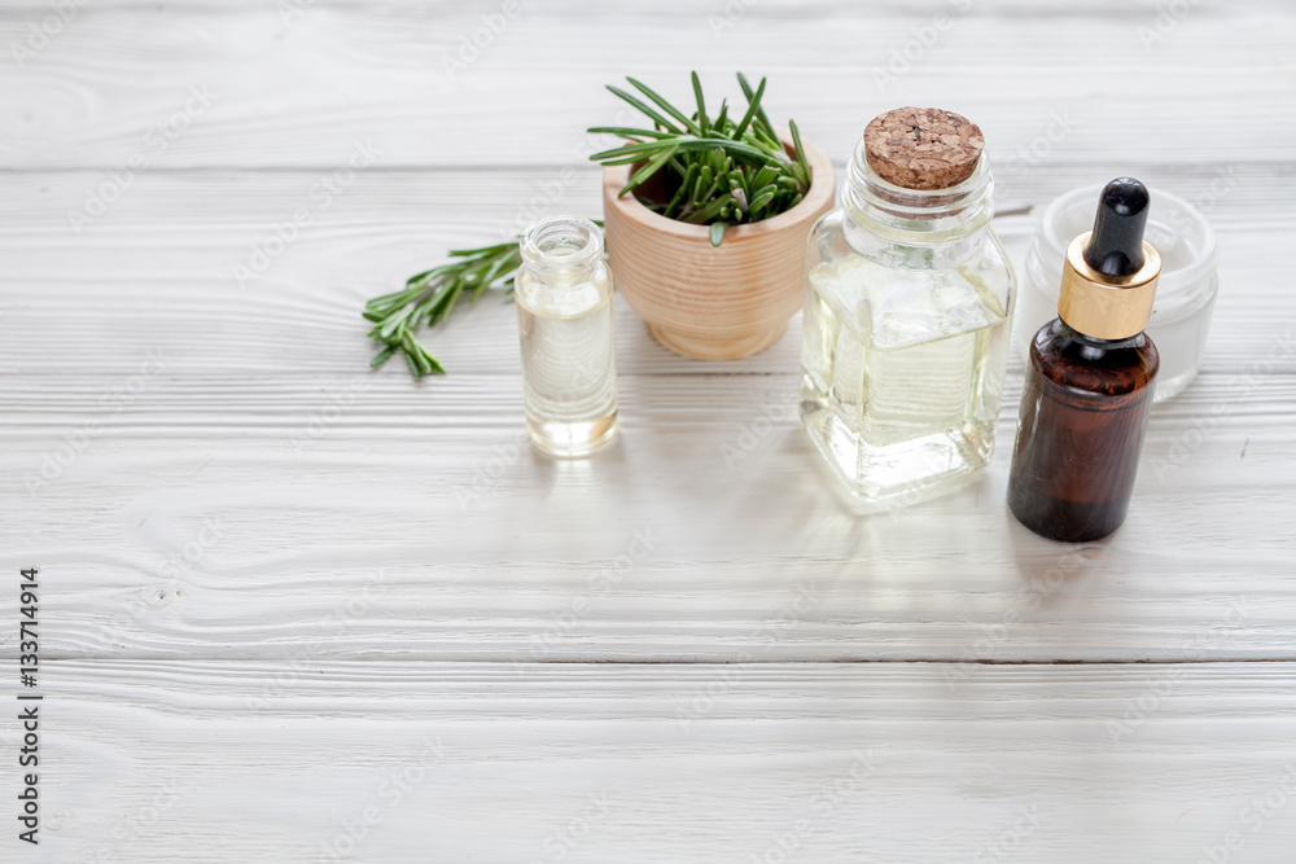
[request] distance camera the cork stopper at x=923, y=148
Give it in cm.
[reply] I'd estimate 53 centimeters.
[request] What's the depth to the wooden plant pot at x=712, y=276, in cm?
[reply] It's roughly 60 centimeters from the lens.
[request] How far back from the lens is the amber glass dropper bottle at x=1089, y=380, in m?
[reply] The depth is 0.54 meters.
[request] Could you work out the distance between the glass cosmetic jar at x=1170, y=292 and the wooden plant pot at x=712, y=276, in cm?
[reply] It comes to 13 centimeters.
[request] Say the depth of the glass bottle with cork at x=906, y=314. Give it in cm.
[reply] That's 57 centimeters.
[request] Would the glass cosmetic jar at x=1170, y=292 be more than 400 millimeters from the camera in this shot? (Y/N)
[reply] Y
